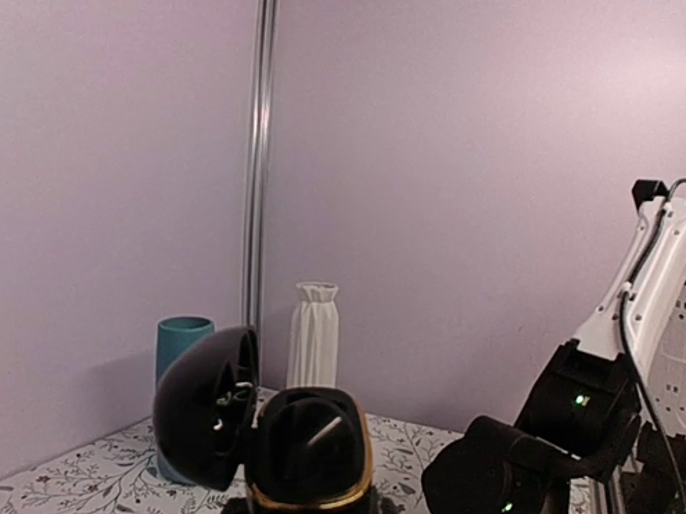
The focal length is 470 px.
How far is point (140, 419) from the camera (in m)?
0.750
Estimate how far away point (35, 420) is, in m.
0.563
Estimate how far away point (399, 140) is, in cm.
81.6
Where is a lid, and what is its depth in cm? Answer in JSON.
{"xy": [205, 399], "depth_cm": 7.7}
